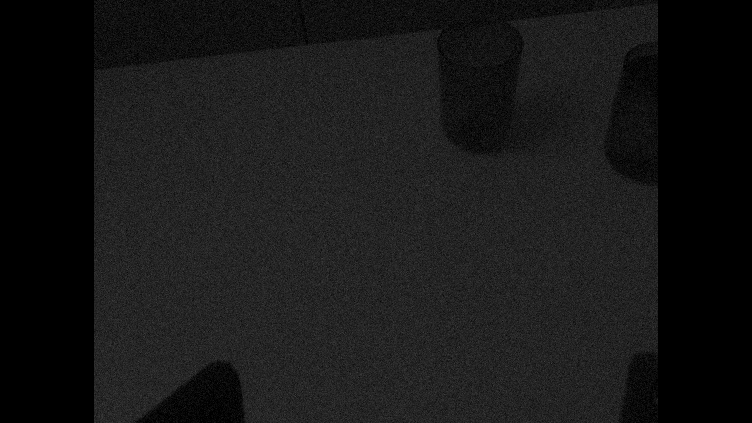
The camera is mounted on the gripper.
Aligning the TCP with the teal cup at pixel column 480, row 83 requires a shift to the right.
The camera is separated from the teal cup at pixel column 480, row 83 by 45cm.
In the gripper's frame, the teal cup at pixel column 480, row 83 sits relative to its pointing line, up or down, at 3cm up.
